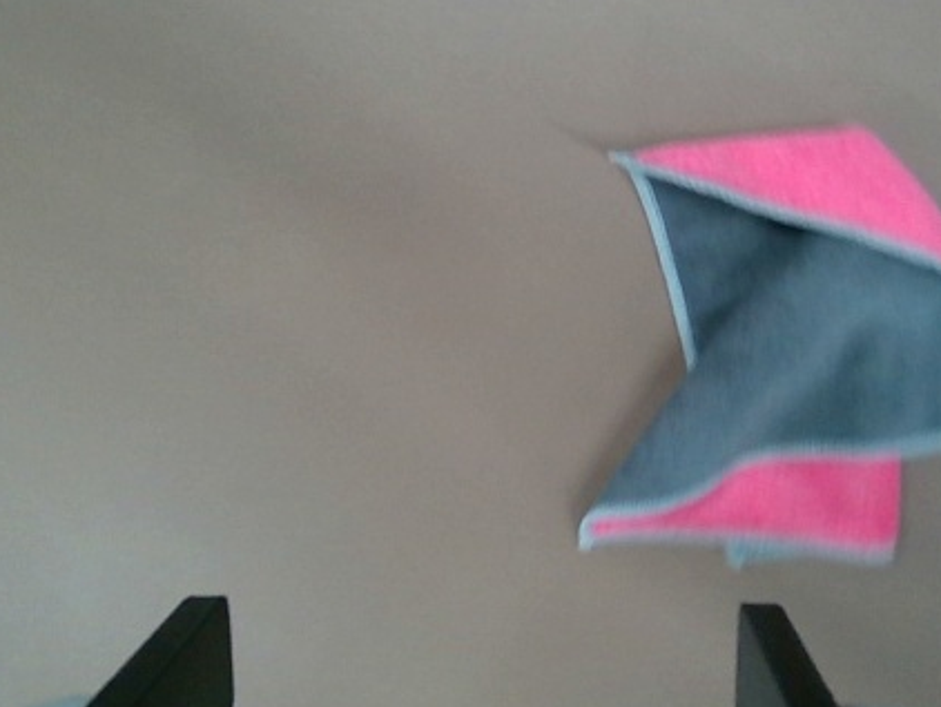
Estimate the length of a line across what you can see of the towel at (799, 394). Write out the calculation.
Real size ≈ 19.7 cm
Opposite edges: (785, 556), (823, 129)
Size in the image = √((823 - 785)² + (556 - 129)²) = 429 px
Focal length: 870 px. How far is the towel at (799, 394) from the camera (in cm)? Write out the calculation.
Depth = focal length · real size / size in the image = 870 · 19.7 / 429 = 40.0 cm
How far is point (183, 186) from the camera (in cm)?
43.8
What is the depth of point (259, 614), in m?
0.487
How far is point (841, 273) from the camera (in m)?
0.368
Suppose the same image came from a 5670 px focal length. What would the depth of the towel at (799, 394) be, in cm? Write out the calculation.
Depth = focal length · real size / size in the image = 5670 · 19.7 / 429 = 260.4 cm
